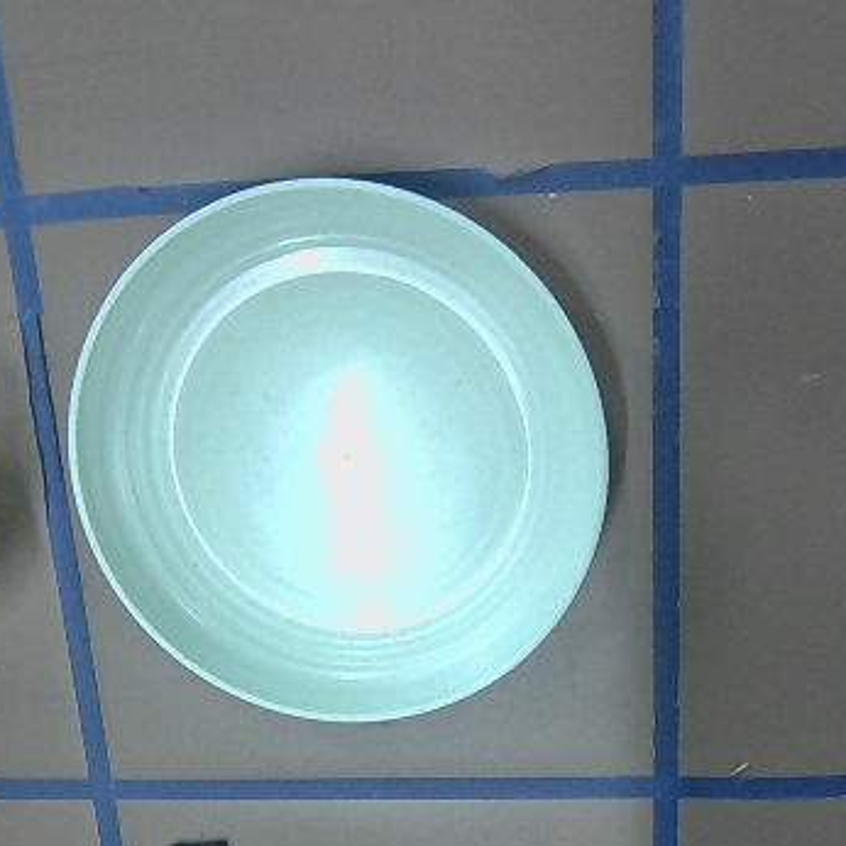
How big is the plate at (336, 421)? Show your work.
Real size ≈ 19.6 cm
Edge pixels: (338, 179), (338, 720)
Apparent size = 720 - 179 = 541 px
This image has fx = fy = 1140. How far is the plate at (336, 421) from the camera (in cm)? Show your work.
Depth = focal length · real size / apparent size = 1140 · 19.6 / 541 = 41.3 cm
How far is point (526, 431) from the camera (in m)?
0.418
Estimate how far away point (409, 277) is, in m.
0.406
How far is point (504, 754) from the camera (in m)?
0.466
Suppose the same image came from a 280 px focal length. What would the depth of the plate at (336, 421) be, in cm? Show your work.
Depth = focal length · real size / apparent size = 280 · 19.6 / 541 = 10.1 cm
